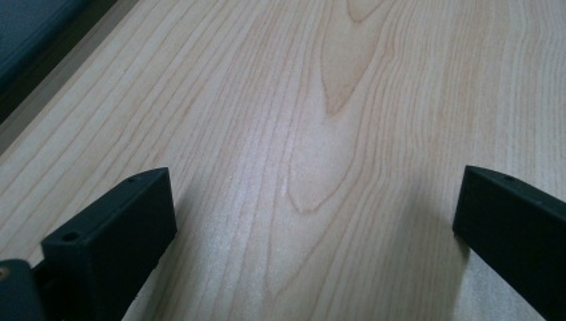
The distance between the camera and pixel (x=546, y=261) comes out to 6.2 centimeters.
Depth-wise, pixel (x=195, y=42) exceeds pixel (x=18, y=254) by 4.6 centimeters.
The picture puts pixel (x=339, y=155) at a depth of 11.4 centimeters.
